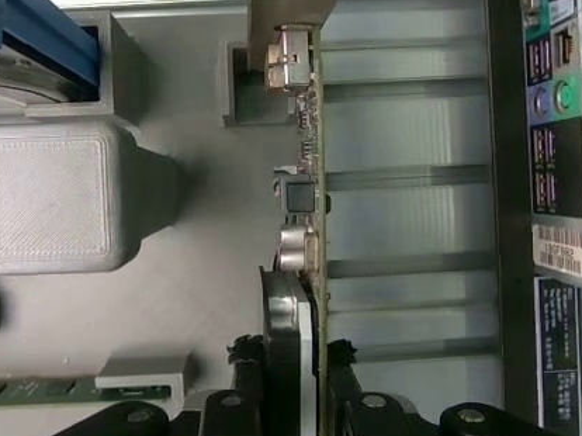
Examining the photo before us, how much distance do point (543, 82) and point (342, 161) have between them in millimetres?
88

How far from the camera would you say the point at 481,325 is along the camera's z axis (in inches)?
10.27

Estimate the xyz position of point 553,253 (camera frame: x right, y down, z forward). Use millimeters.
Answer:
(105, 14, 229)

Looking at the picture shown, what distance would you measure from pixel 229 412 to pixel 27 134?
6.4 centimetres

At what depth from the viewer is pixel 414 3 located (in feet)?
0.810

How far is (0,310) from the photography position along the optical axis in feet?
0.779

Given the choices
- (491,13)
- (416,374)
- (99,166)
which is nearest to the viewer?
(99,166)

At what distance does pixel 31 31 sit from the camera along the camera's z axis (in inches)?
5.35

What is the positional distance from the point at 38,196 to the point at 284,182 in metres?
0.070

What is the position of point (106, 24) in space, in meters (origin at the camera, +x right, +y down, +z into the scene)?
(-0.067, -0.070, 0.194)

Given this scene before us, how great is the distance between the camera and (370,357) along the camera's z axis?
259mm

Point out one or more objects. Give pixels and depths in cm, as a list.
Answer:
- tray (180, 312): 24.6 cm
- gpu (305, 189): 15.0 cm

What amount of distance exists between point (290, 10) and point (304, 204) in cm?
5.1

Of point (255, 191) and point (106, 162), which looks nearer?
point (106, 162)

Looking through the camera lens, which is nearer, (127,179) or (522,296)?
(127,179)

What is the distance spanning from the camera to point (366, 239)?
25.4cm

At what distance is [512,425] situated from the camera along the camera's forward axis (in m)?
0.102

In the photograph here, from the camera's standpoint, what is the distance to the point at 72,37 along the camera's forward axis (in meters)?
0.169
